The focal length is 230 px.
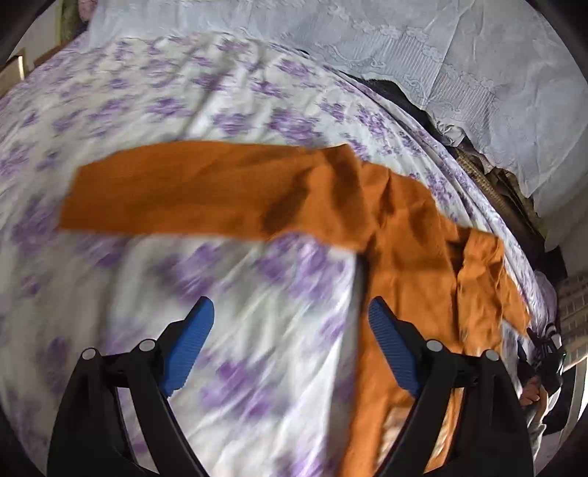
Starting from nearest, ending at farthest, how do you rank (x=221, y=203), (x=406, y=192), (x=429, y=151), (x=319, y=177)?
1. (x=221, y=203)
2. (x=319, y=177)
3. (x=406, y=192)
4. (x=429, y=151)

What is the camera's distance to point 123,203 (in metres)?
0.13

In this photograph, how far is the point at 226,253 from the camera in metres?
0.15

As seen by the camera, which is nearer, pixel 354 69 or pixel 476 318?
pixel 476 318

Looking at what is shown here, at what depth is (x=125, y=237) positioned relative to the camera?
12.7 cm

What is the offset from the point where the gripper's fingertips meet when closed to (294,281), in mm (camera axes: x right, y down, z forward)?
(3, -7, 25)

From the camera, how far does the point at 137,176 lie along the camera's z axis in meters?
0.15

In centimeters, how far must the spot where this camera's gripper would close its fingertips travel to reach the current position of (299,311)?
2.1

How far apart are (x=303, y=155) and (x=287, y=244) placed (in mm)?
94

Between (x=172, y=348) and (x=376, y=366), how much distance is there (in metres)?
0.15

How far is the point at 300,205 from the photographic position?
0.18 m

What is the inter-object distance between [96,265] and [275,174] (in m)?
0.16

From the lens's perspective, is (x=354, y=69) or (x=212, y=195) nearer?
(x=212, y=195)

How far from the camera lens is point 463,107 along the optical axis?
36.2cm

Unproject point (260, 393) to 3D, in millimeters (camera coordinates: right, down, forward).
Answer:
(-19, 93, 116)

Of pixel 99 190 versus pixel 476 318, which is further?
pixel 476 318

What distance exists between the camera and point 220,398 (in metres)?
0.11

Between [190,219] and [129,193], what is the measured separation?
57mm

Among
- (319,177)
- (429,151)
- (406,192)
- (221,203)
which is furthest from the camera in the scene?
(429,151)

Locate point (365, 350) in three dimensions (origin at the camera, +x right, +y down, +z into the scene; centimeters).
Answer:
(5.8, 8.4, 15.4)

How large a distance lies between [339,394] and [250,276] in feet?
0.36

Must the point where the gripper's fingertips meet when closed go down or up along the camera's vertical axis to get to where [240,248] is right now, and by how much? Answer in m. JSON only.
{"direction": "up", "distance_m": 0.030}

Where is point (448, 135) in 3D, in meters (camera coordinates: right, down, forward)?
(0.414, -0.280, 0.442)

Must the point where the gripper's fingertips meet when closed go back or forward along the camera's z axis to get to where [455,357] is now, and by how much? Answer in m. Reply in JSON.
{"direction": "back", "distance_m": 0.071}

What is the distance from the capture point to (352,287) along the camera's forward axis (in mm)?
176

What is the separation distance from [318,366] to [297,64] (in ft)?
1.42

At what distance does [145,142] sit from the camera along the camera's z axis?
166 millimetres
